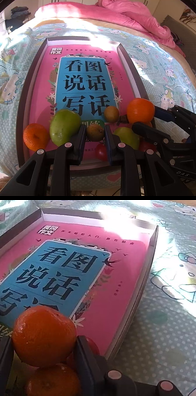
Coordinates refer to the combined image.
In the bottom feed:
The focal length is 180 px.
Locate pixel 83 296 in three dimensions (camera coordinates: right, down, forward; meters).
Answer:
(-0.015, -0.002, 0.193)

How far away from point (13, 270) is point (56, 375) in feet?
0.567

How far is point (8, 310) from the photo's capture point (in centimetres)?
18.0

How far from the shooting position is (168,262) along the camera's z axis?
0.243 metres

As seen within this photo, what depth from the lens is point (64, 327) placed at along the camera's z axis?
0.343ft

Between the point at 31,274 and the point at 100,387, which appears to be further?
the point at 31,274

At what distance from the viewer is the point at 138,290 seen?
185mm

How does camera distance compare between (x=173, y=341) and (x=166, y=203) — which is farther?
(x=166, y=203)

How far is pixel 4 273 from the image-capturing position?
0.223 m

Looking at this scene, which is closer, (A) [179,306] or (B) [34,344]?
(B) [34,344]

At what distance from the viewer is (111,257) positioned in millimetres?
238

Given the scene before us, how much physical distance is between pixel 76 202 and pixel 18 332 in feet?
1.301

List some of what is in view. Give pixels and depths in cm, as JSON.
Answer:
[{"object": "orange", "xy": [44, 337], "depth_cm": 9.6}]

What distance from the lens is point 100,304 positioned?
7.35 inches

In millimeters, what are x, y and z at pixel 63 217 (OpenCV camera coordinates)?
(-56, -144, 300)

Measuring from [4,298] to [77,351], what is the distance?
0.448 ft

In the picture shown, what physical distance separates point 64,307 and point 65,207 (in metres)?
0.291

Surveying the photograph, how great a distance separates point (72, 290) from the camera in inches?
7.81
